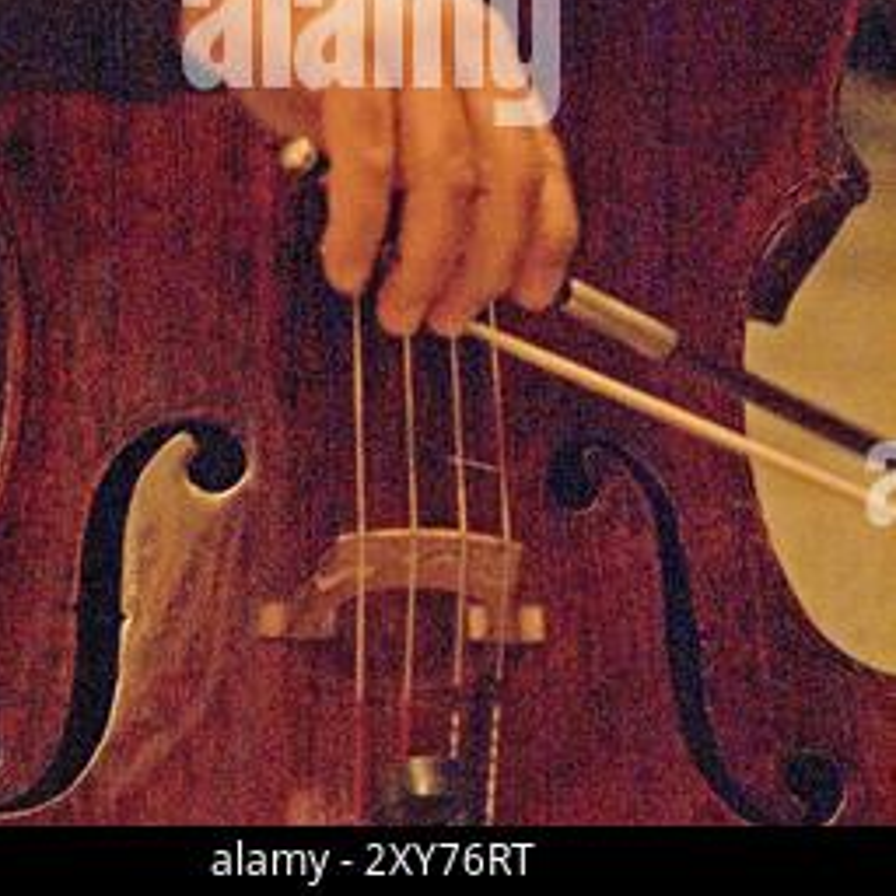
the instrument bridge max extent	9 cm
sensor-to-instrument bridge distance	100 cm
